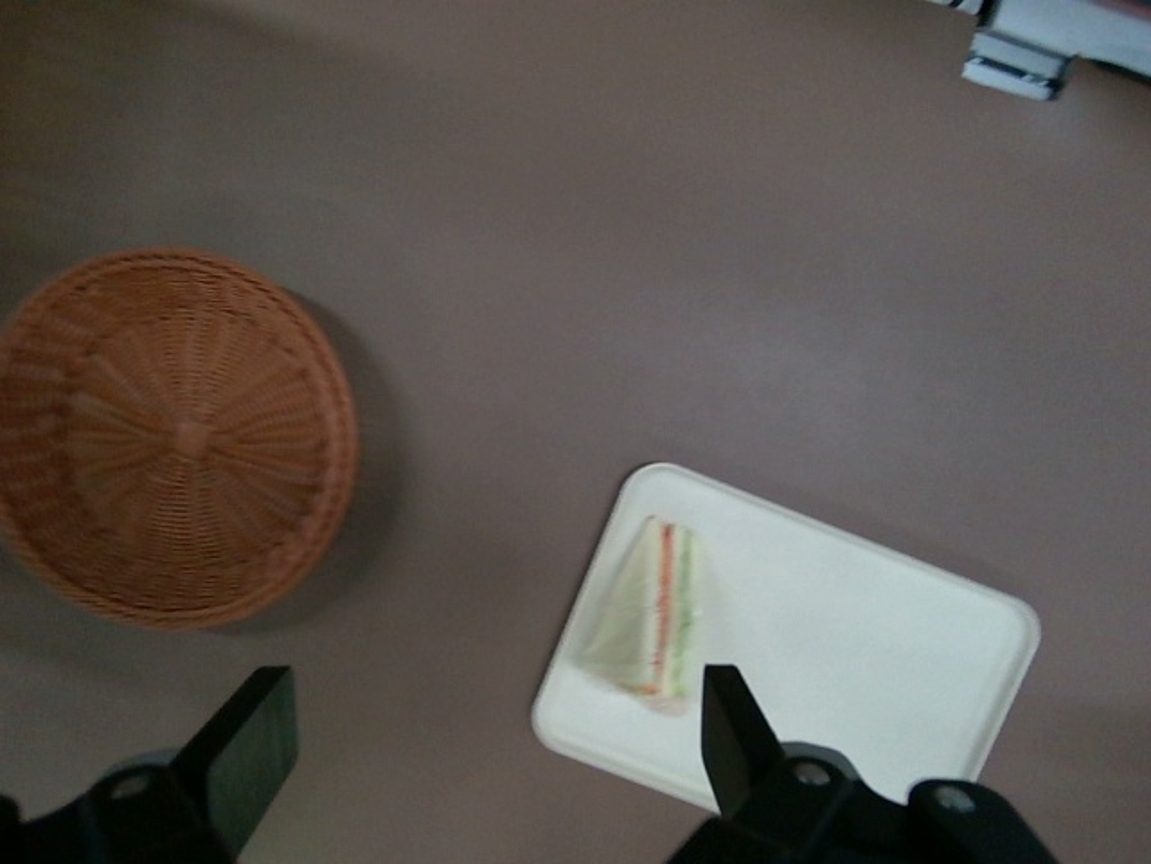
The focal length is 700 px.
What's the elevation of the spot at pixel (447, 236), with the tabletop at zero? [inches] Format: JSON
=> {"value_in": 0}
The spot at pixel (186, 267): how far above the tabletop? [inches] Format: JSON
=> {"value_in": 2}
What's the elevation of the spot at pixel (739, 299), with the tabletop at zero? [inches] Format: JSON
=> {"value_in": 0}
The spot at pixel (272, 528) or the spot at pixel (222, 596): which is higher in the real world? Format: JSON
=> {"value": "spot at pixel (222, 596)"}
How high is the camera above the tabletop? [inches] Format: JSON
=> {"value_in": 23}
